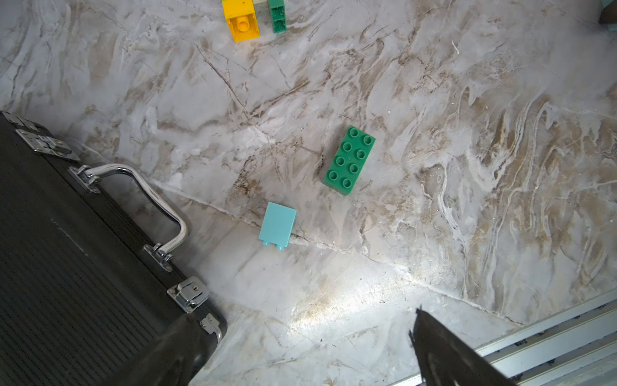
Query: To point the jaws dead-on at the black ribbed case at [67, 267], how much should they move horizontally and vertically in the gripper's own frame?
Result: 19.3 cm to the left, then 3.6 cm down.
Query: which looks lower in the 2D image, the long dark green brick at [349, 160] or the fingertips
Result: The fingertips.
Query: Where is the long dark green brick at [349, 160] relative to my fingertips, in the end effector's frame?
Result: 4.8 cm to the right, then 2.0 cm up, then 16.1 cm forward.
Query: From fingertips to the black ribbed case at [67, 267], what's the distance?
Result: 20.9 cm.
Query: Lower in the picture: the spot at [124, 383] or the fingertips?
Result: The spot at [124, 383].
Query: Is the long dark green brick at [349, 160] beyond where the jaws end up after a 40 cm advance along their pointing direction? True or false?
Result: False.
